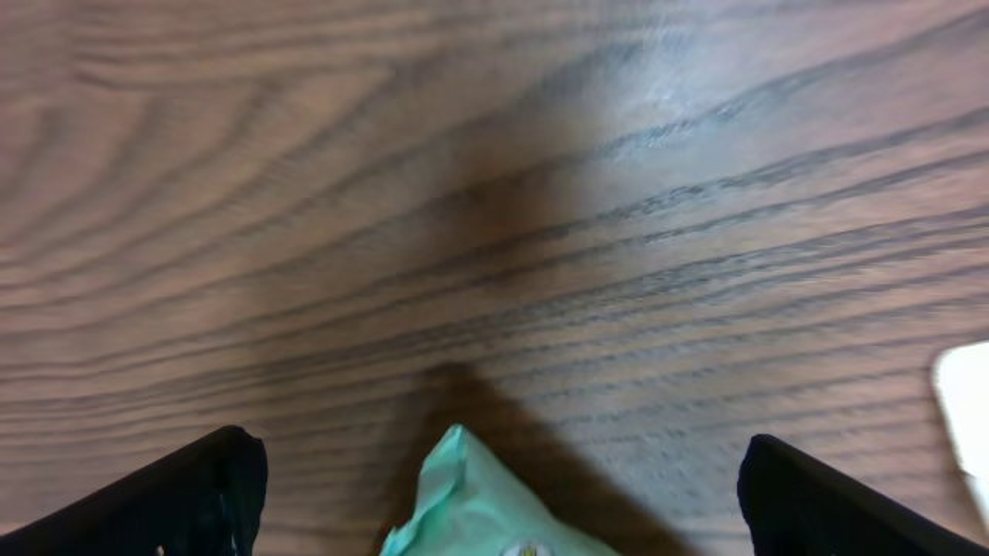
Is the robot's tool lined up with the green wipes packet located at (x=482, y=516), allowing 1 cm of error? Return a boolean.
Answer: False
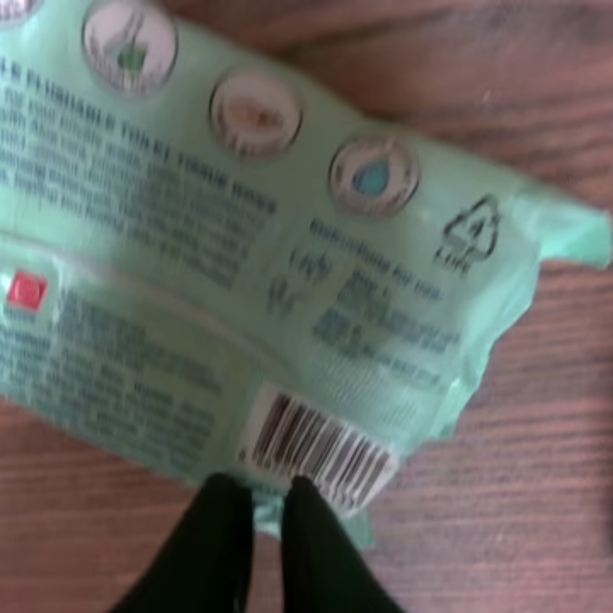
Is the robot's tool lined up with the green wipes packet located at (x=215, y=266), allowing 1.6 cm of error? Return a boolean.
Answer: False
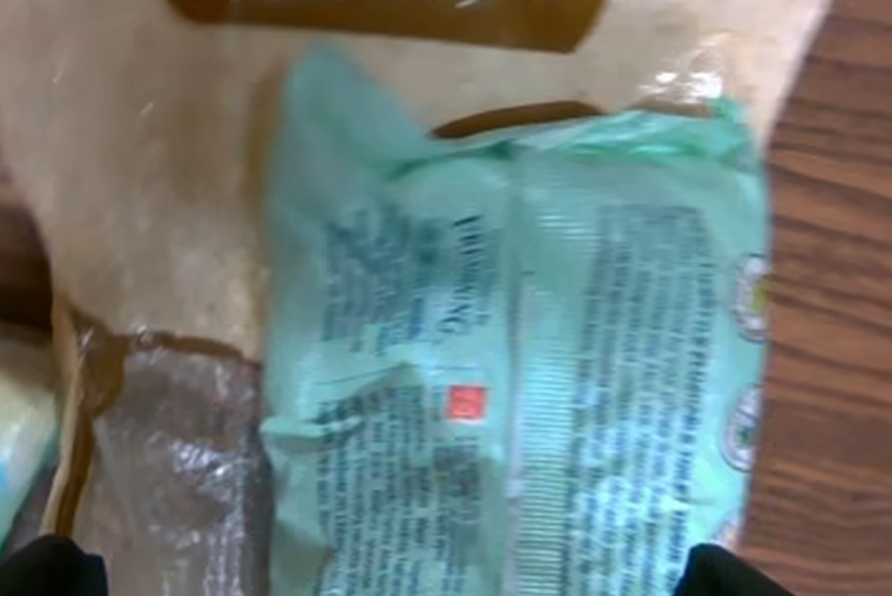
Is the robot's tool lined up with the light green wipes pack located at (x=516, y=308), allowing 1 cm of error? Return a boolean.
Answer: False
